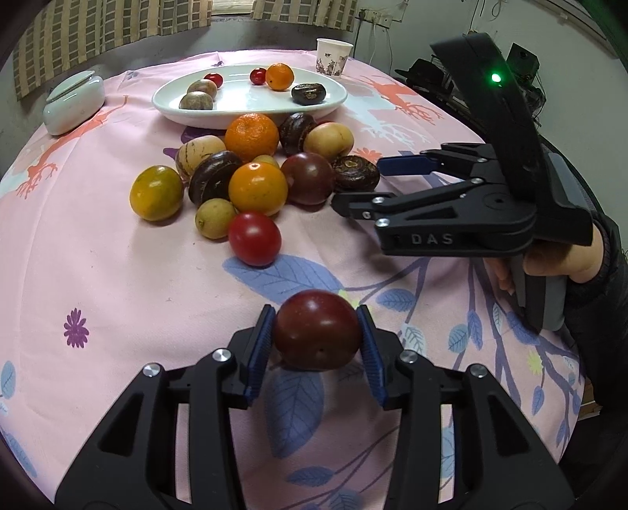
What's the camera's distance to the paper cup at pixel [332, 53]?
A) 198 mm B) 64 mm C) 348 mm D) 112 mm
C
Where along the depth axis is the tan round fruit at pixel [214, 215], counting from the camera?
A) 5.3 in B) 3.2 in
A
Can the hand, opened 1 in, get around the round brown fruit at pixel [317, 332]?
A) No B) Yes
A
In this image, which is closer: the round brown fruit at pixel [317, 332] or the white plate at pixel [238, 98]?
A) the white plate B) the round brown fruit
B
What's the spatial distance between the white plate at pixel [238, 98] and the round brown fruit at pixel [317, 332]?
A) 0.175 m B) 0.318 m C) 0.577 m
B
